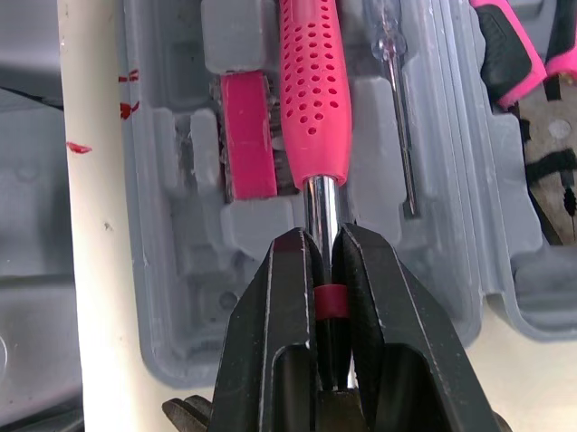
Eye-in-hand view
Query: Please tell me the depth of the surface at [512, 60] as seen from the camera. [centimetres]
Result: The depth is 13 centimetres.
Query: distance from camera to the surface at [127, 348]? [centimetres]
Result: It's about 14 centimetres away.
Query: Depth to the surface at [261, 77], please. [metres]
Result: 0.13 metres.
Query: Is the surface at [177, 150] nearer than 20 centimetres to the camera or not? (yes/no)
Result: Yes.
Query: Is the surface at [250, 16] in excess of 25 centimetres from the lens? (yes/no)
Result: No.
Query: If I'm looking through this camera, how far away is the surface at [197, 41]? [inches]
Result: That's 5 inches.
